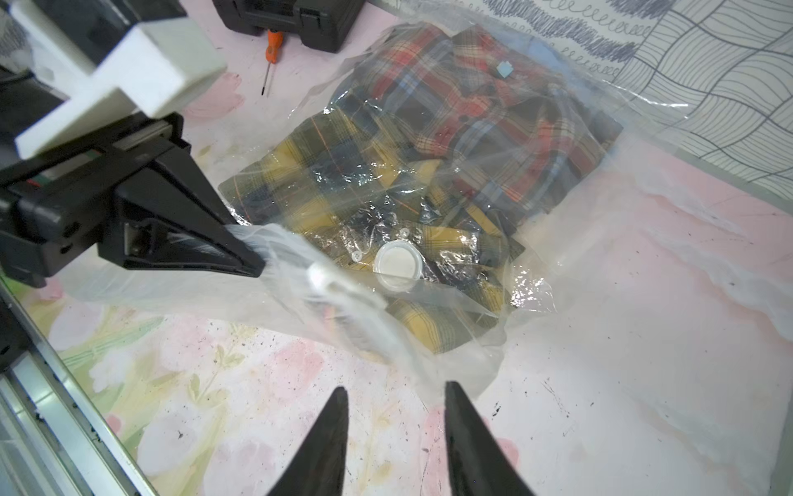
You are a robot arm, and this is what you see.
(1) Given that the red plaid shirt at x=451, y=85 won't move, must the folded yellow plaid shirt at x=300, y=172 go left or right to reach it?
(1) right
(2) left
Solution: (1)
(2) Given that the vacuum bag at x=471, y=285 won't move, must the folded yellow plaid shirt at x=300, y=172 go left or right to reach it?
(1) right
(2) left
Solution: (1)
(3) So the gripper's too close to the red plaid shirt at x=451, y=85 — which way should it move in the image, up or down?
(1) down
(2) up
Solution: (1)
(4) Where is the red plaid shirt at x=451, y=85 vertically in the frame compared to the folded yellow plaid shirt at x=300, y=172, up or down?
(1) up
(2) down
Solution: (1)
